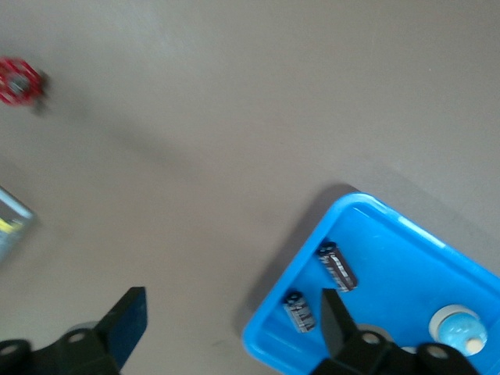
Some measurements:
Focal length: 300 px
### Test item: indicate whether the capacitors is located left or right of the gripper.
right

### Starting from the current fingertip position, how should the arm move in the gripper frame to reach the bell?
right 0.281 meters, down 0.136 meters, forward 0.215 meters

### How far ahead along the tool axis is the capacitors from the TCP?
approx. 0.215 meters

